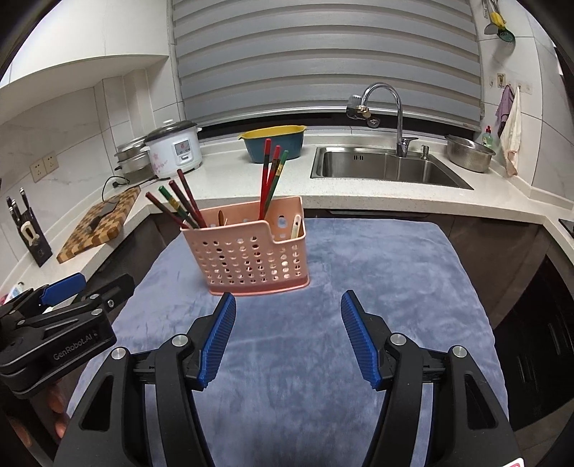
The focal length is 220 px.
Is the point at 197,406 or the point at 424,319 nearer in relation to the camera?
the point at 197,406

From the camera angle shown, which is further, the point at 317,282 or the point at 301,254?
the point at 317,282

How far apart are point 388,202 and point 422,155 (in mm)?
586

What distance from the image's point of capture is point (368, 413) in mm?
195

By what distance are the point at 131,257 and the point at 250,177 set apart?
1.617ft

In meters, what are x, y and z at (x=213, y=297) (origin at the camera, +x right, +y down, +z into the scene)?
(-0.136, 0.102, 0.382)

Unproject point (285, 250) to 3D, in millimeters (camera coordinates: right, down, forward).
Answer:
(-5, 14, 334)

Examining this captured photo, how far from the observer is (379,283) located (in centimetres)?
35.9

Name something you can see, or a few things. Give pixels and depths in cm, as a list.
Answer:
- caddy (250,256): 33.3 cm

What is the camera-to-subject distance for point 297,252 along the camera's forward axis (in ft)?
1.12

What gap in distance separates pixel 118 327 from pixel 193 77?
48.34 inches

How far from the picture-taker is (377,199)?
21.15 inches

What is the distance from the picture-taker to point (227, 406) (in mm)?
220

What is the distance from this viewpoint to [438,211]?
51.7 centimetres

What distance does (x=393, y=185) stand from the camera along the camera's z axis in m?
0.58

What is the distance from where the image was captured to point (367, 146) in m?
0.97

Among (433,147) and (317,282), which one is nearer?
(317,282)

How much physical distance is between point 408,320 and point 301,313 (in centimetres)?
16.8
